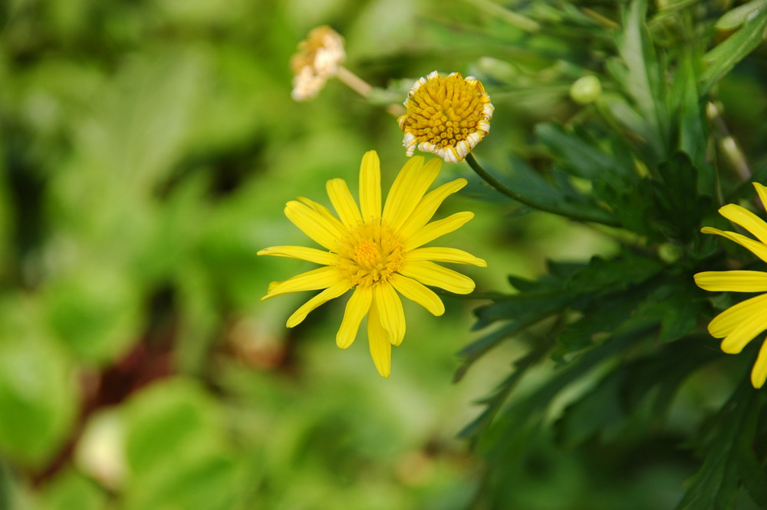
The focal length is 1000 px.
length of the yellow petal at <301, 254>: 2 cm.
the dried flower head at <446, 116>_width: 2 cm.
